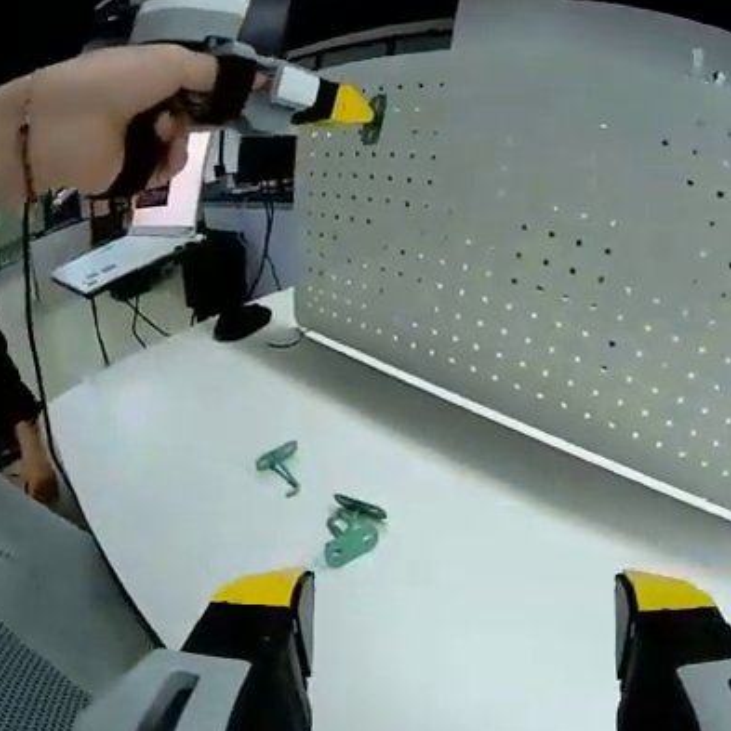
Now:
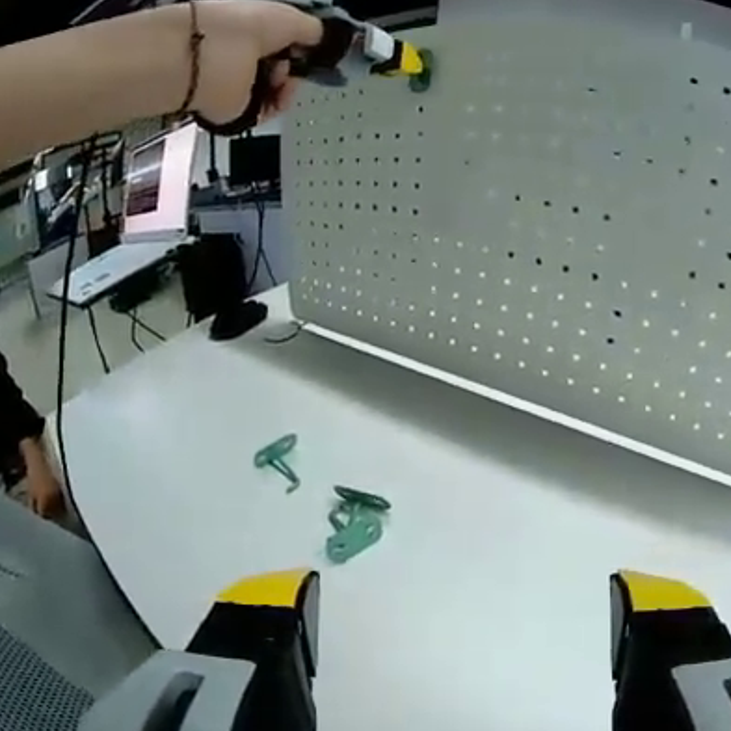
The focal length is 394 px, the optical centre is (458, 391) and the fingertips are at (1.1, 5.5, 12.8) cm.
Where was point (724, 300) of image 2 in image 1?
[714, 336]
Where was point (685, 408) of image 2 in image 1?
[671, 436]
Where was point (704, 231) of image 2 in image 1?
[699, 270]
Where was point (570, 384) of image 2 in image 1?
[563, 407]
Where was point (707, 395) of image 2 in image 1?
[693, 424]
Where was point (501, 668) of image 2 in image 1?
[491, 677]
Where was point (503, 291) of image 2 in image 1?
[503, 315]
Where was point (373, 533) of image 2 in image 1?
[369, 541]
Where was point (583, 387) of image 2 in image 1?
[575, 412]
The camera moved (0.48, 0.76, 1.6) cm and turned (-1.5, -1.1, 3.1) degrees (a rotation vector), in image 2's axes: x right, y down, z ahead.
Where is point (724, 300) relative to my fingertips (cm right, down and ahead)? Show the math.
In image 1: (714, 336)
Lens distortion: too large to triangulate
Depth ≈ 25.1 cm
Right of the camera ≈ 20.7 cm
Down from the camera ≈ -7.2 cm
From the fingertips = (right, down, depth) − fingertips = (20.7, -7.2, 25.1) − (1.1, 5.5, 12.8) = (19.6, -12.7, 12.3) cm
Between the fingers? no
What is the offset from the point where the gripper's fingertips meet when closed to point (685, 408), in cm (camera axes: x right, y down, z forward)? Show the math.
In image 1: (671, 436)
Lens distortion: too large to triangulate
Depth ≈ 31.1 cm
Right of the camera ≈ 20.3 cm
Down from the camera ≈ 1.5 cm
From the fingertips = (right, down, depth) − fingertips = (20.3, 1.5, 31.1) − (1.1, 5.5, 12.8) = (19.2, -4.0, 18.3) cm
Between the fingers? no
